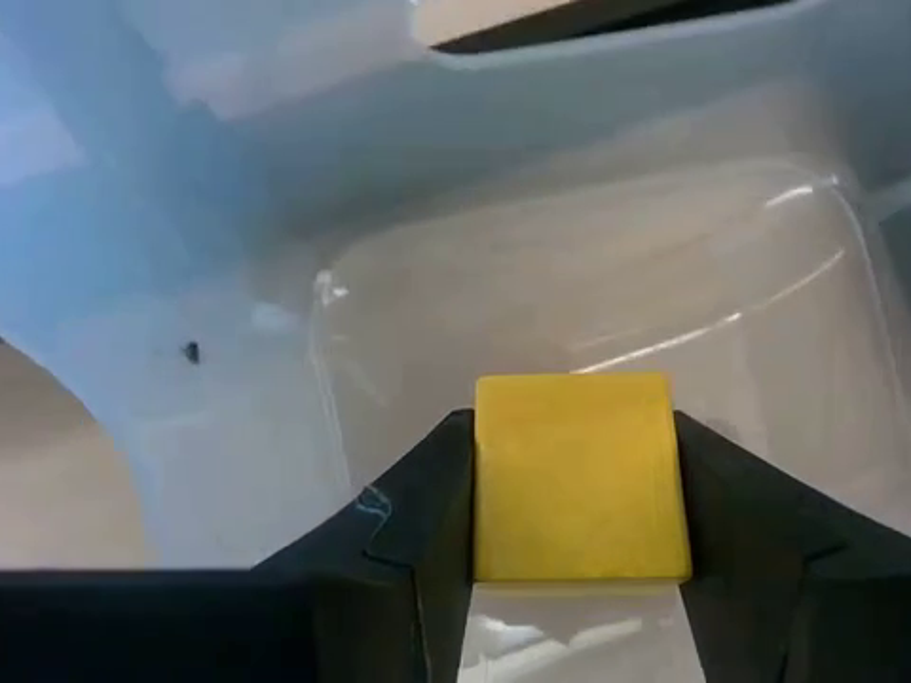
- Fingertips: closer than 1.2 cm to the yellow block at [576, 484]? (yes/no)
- no
